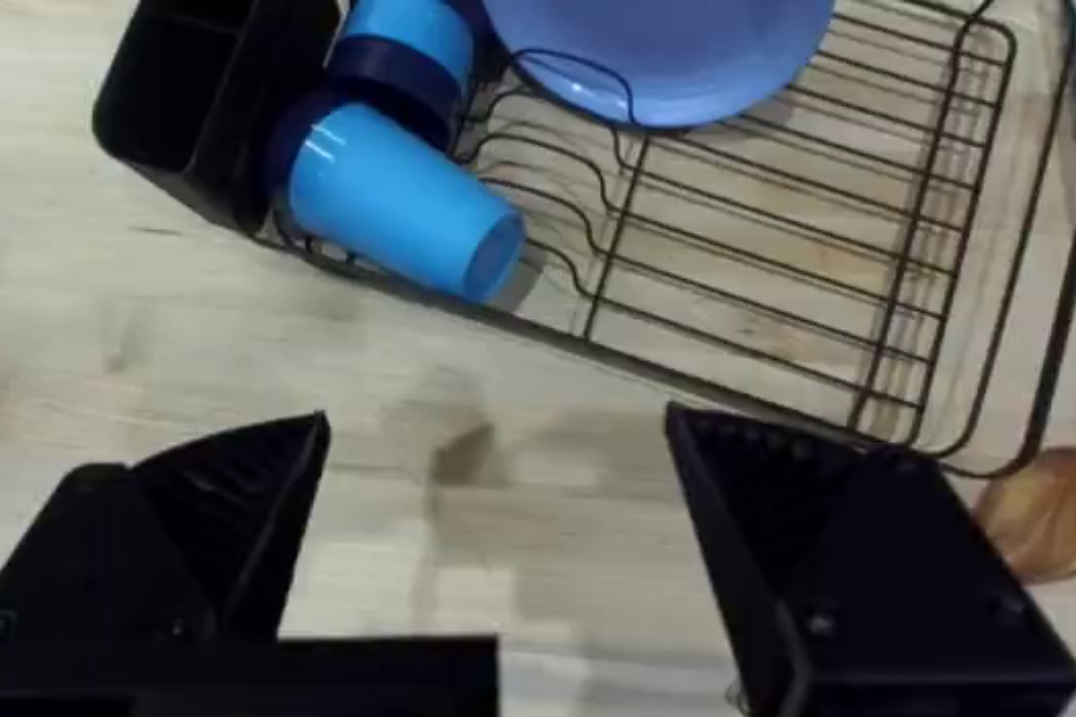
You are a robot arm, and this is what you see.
Looking at the picture, what's the actual width of the cup @ (384, 197) in cm? Answer in a sentence.
Answer:
The cup @ (384, 197) measures 6 cm across.
Whats the length of the cup @ (384, 197)
Report lengths in cm. Answer in a sentence.
Answer:
The real-world length of the cup @ (384, 197) comes to approximately 13 cm.
Estimate the distance from the camera to the cup @ (384, 197). Report lengths in cm. Answer in a sentence.
Answer:
Measured from the camera, the cup @ (384, 197) is 36 cm away.
